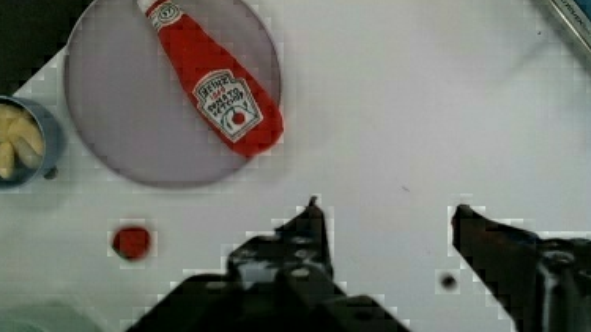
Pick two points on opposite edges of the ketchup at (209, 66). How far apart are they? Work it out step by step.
True span ≈ 5.7 cm
Edge pixels: (185, 88), (227, 52)
Span in pixels = √((227 − 185)² + (88 − 52)²) = 55 px
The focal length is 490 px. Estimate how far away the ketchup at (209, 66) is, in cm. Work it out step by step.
Distance from the camera = focal length × true span ÷ span in pixels = 490 × 5.7 ÷ 55 = 50.8 cm
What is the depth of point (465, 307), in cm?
55.6
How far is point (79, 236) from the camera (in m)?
0.551
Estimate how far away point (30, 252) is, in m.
0.546
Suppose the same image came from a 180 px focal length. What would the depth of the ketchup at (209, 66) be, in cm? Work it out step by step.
Distance from the camera = focal length × true span ÷ span in pixels = 180 × 5.7 ÷ 55 = 18.7 cm
